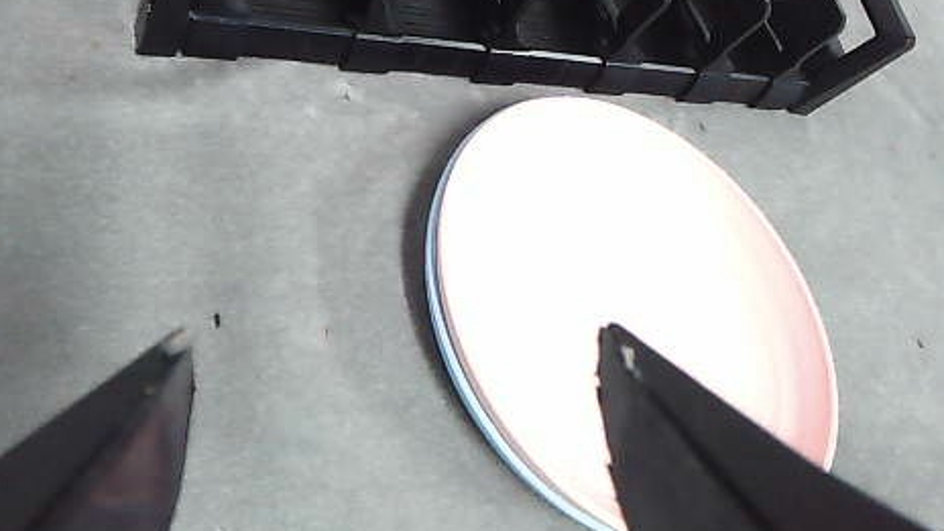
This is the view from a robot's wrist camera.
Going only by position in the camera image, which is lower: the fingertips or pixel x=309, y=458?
In the camera image, pixel x=309, y=458 appears lower than the fingertips.

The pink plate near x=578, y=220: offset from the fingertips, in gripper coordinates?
Go 85 millimetres to the right, 120 millimetres down and 291 millimetres forward.

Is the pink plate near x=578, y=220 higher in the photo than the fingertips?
Yes.

